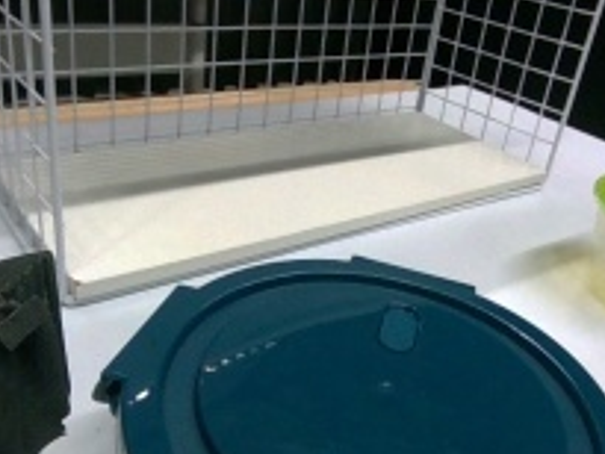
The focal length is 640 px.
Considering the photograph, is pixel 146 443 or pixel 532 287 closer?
pixel 146 443

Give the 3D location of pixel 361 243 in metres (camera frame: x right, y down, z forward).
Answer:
(0.038, 0.011, 0.408)

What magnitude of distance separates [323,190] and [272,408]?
0.274 meters

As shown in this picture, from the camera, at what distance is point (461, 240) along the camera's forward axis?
16.94 inches

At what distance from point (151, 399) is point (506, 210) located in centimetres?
37.1

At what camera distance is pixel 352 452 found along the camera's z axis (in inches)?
6.49

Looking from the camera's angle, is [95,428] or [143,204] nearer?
[95,428]

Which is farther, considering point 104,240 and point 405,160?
point 405,160

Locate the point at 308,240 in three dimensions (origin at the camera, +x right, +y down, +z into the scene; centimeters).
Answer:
(0.4, 0.8, 39.2)

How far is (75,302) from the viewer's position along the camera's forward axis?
1.029 feet

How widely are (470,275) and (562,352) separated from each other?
0.557ft

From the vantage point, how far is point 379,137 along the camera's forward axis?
1.796 ft

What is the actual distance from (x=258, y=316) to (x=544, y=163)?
445mm

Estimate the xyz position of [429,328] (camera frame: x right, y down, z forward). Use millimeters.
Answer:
(44, 35, 219)

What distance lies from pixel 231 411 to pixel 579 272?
12.34 inches

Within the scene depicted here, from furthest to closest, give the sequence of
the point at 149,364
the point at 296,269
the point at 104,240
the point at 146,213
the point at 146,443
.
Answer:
1. the point at 146,213
2. the point at 104,240
3. the point at 296,269
4. the point at 149,364
5. the point at 146,443

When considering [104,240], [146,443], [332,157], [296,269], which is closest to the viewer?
[146,443]

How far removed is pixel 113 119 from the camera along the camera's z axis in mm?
485

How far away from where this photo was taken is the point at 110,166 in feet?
1.407

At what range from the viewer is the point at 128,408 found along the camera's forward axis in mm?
169

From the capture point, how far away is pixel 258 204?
0.408 meters

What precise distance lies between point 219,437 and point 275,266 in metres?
0.091

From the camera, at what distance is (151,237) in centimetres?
35.5
